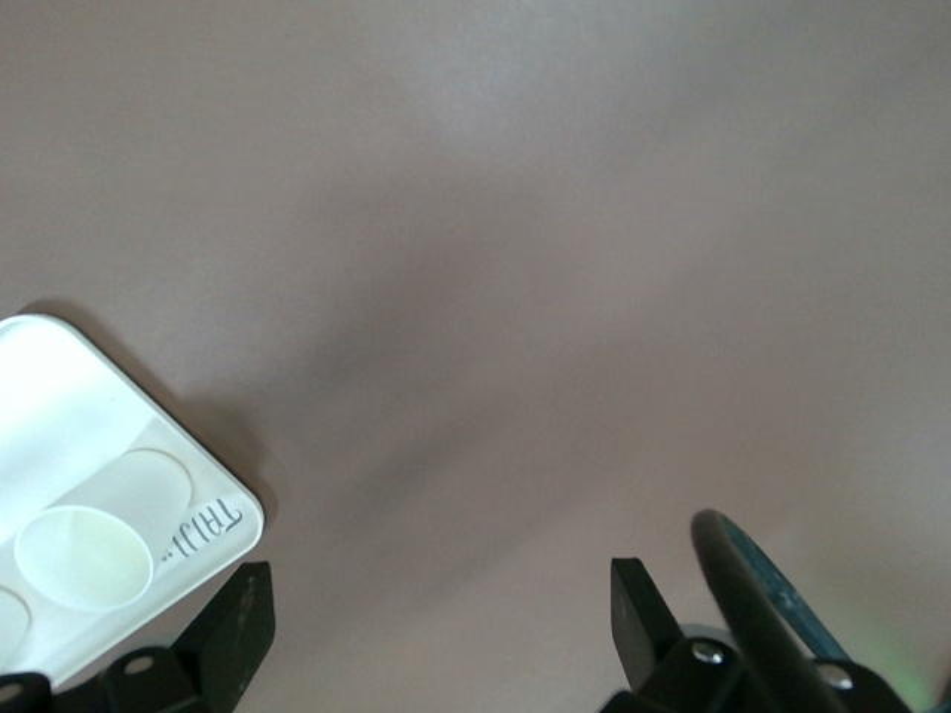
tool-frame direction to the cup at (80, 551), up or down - Down.
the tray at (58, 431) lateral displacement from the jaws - 27.6 cm left.
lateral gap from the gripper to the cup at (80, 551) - 24.2 cm left.
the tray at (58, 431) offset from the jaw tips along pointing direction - 22.9 cm.
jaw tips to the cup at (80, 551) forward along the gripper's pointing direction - 19.4 cm.
